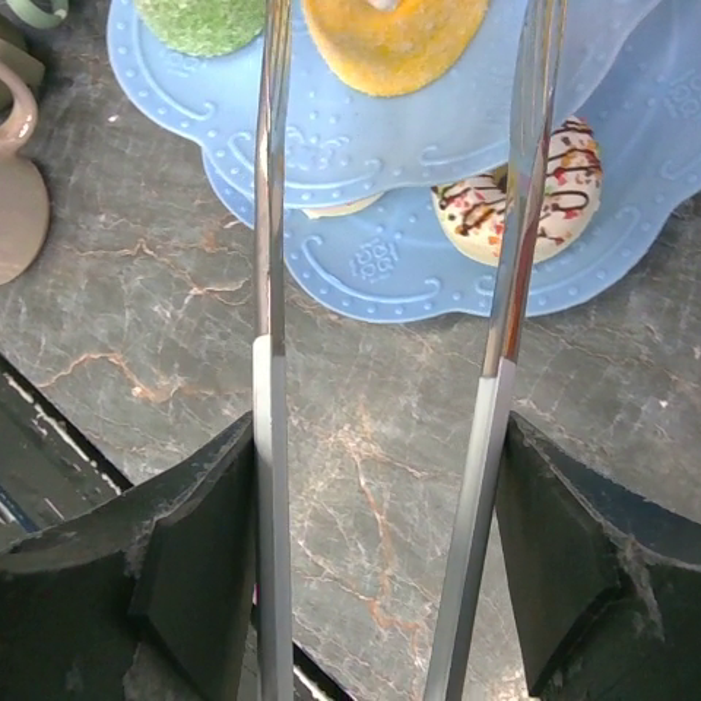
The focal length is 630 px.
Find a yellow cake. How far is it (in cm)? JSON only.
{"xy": [389, 50], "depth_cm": 18.3}
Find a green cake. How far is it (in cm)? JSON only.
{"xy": [203, 28], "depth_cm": 20.8}
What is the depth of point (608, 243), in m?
0.252
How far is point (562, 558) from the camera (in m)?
0.090
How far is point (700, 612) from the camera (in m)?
0.051
